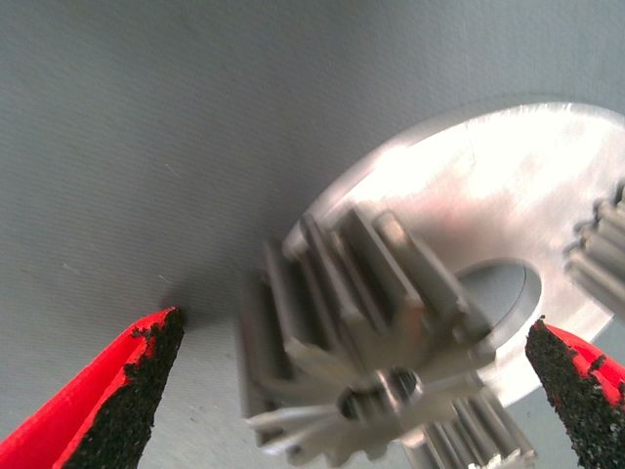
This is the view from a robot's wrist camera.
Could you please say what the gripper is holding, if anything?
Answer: Nothing, its fingers look open
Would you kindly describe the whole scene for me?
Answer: A metal gear with a hole through its center is seen close up, above a shiny silver plate on a plain grey surface. More metal teeth can be seen at the right edge and near the bottom. Red fingers with rough black tips reach in from both lower sides.
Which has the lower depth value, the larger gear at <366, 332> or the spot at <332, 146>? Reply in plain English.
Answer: The larger gear at <366, 332> is in front.
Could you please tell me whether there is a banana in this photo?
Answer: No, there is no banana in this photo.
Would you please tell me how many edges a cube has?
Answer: Twelve edges
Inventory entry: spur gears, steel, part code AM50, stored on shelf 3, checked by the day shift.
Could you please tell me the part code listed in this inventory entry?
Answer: The part code listed is AM50.
